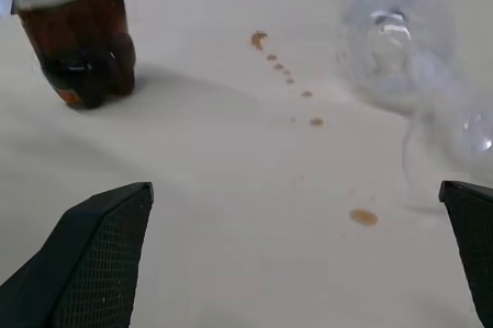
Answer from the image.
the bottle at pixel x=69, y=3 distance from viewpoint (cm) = 26.3
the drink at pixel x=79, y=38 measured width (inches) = 2.4
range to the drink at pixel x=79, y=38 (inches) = 10.8
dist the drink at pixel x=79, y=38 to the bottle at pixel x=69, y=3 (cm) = 2.2
